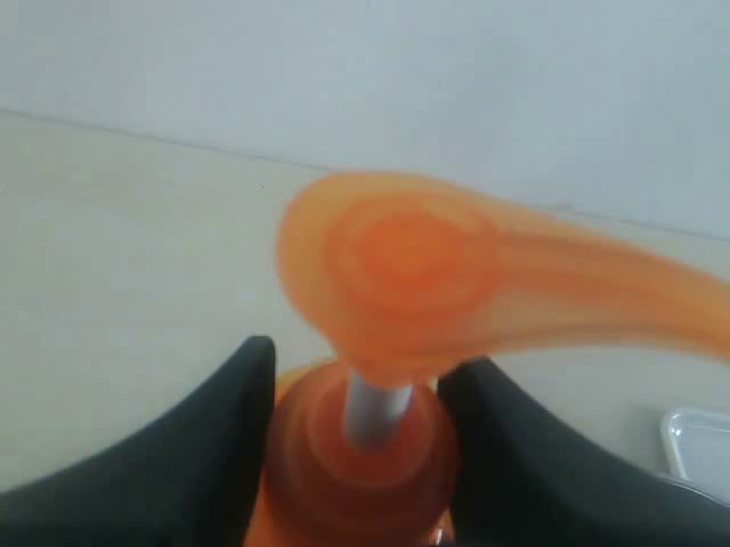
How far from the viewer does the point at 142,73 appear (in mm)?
496

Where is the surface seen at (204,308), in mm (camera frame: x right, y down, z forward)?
(-120, 46, 427)

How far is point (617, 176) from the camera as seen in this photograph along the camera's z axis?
57.0 cm

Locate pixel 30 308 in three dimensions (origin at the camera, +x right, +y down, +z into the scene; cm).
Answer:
(-23.2, 4.2, 39.6)

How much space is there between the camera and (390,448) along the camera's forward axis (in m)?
0.09

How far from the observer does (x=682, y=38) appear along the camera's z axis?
0.46 meters

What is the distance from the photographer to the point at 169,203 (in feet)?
1.63

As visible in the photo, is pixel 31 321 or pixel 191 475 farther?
pixel 31 321

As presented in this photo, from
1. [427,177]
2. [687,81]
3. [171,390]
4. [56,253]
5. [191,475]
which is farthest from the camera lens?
[427,177]

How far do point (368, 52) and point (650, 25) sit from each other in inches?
8.91

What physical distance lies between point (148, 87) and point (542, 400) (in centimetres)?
42.7

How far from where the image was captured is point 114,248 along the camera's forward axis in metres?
0.45

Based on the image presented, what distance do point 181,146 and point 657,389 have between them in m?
0.48

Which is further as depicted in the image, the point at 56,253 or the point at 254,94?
the point at 254,94

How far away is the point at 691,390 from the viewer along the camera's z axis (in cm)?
47.7

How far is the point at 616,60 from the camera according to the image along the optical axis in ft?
1.57

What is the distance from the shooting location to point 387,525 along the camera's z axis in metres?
0.09

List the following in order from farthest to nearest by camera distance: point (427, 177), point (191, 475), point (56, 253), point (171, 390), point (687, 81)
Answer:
1. point (427, 177)
2. point (687, 81)
3. point (56, 253)
4. point (171, 390)
5. point (191, 475)

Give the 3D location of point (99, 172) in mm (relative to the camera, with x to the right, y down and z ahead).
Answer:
(-234, -67, 504)

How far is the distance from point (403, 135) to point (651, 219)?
11.54 inches

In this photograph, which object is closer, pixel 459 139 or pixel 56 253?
pixel 56 253

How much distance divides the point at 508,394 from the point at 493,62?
438mm

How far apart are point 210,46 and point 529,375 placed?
377mm
